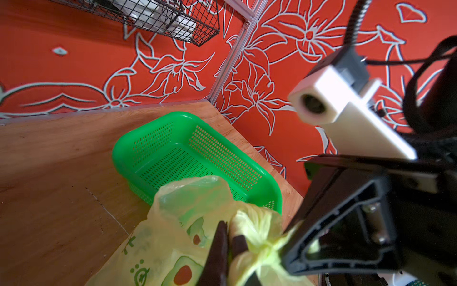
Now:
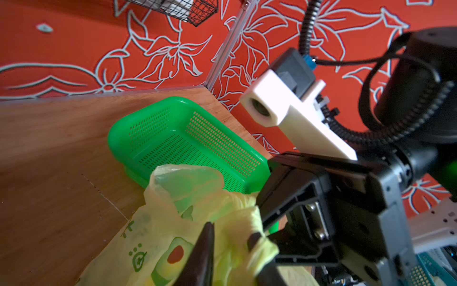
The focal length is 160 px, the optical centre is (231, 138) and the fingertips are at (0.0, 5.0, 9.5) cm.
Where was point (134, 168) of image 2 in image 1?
[136, 181]
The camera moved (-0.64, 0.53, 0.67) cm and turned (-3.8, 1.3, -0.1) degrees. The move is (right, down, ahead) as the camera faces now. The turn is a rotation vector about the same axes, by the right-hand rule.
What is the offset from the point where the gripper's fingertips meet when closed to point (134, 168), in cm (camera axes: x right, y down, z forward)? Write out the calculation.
Match in image 1: (136, 181)
Lens distortion: small
Without the rotation = (136, 181) rotated by (3.8, -1.3, 0.1) degrees = (132, 170)
Parallax in x = 132 - 134 = -2 px, too small to triangulate
Estimated depth: about 26.4 cm
Right of the camera: about -16.0 cm
Down from the camera: about 4.6 cm
Offset = (right, down, depth) - fingertips = (-16.0, 4.6, 26.4) - (0.0, 5.0, 9.5) = (-16.0, -0.4, 16.9) cm
Between the fingers? no
